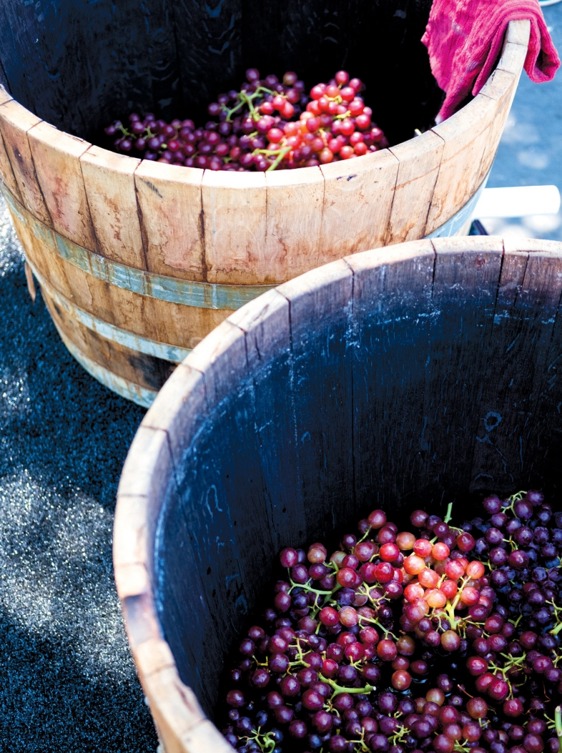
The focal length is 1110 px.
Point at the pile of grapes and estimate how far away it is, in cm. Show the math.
Position in the image: (261, 128)
Opposite edges: (112, 142), (372, 113)
Size in pixels = √((372 − 112)² + (142 − 113)²) = 262 px
Real size ≈ 37.6 cm
Depth = focal length × real size ÷ size in pixels = 1110 × 37.6 ÷ 262 = 159.3 cm
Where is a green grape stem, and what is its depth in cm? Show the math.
Position in the image: (343, 689)
Opposite edges: (320, 678), (376, 689)
Size in pixels = √((376 − 320)² + (689 − 678)²) = 57 px
Real size ≈ 5.7 cm
Depth = focal length × real size ÷ size in pixels = 1110 × 5.7 ÷ 57 = 111.0 cm
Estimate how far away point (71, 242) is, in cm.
129.7
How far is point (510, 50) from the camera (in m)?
1.304
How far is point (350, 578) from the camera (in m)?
1.182
